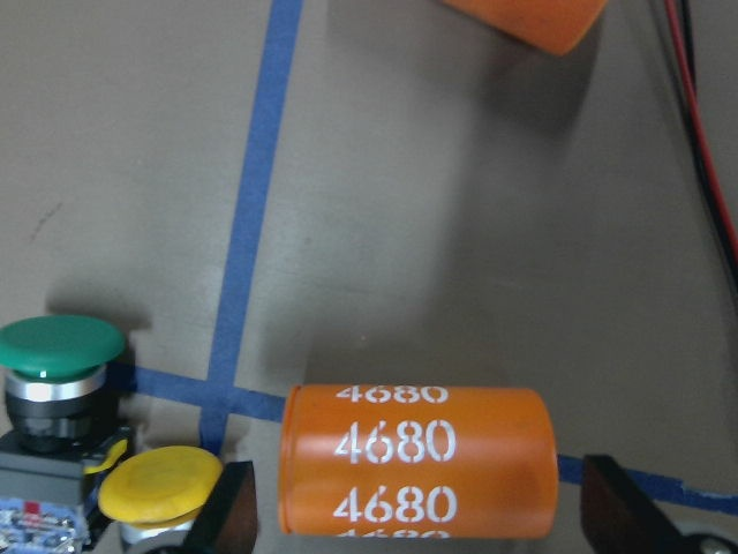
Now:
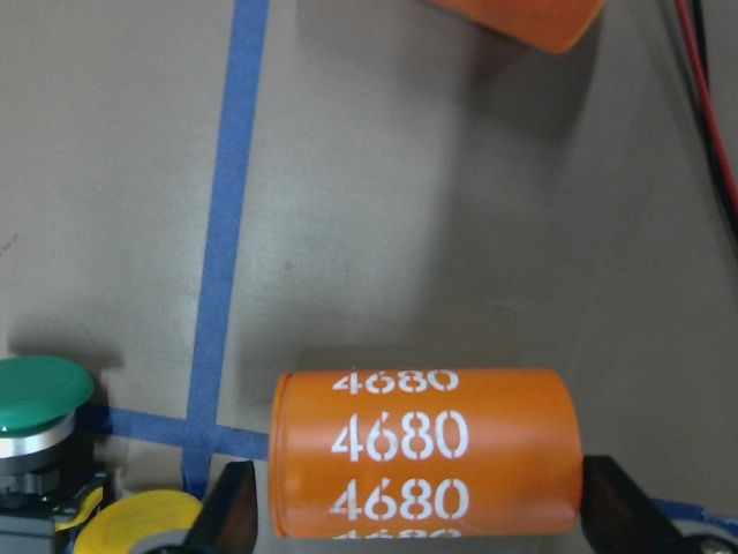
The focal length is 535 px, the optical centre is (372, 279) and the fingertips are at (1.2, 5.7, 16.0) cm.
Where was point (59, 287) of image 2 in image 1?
[96, 253]
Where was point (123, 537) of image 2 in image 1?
[146, 482]
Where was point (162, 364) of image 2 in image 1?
[187, 327]
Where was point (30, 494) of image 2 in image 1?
[64, 438]
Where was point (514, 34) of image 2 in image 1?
[522, 35]
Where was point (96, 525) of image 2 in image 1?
[120, 473]
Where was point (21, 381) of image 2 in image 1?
[58, 334]
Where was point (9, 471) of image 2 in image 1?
[46, 414]
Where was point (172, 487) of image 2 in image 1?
[190, 443]
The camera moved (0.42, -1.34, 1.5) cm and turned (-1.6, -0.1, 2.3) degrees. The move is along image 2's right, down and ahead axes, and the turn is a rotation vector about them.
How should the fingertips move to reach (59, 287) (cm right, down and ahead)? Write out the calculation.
Same point in image 1: (96, 253)
Lens distortion: small
Without the rotation = (96, 253) rotated by (1.6, 0.1, -2.3) degrees = (96, 249)
Disparity in y = 249 - 287 = -38 px
Pixels from centre = 249 - 279 = -30 px
Depth = (focal length * move down - pixels from centre * move ahead) / disparity = (535 * (-1.34) - (-30) * 1.5) / (-38) = (-716.9 - (-45)) / (-38) = -671.9 / (-38) = 17.7 cm
Right of the camera = (x - centre x) * depth / focal length = (59 - 372) * 17.7 / 535 = -10.4 cm
Down from the camera = (y - centre y) * depth / focal length = (287 - 279) * 17.7 / 535 = 0.3 cm
Offset = (right, down, depth) - fingertips = (-10.4, 0.3, 17.7) - (1.2, 5.7, 16.0) = (-11.6, -5.4, 1.7) cm
Would closing now pinch that exact spot? no
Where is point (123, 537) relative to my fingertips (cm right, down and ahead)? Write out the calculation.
Same point in image 1: (146, 482)
Lens distortion: small
Without the rotation = (146, 482) rotated by (1.6, 0.1, -2.3) degrees = (157, 474)
Disparity in y = 474 - 537 = -63 px
Pixels from centre = 474 - 279 = 195 px
Depth = (focal length * move down - pixels from centre * move ahead) / disparity = (535 * (-1.34) - 195 * 1.5) / (-63) = (-716.9 - 292.5) / (-63) = -1009.4 / (-63) = 16.0 cm
Right of the camera = (x - centre x) * depth / focal length = (123 - 372) * 16.0 / 535 = -7.4 cm
Down from the camera = (y - centre y) * depth / focal length = (537 - 279) * 16.0 / 535 = 7.7 cm
Offset = (right, down, depth) - fingertips = (-7.4, 7.7, 16.0) - (1.2, 5.7, 16.0) = (-8.6, 2.0, 0.0) cm
Would closing now pinch that exact spot? no
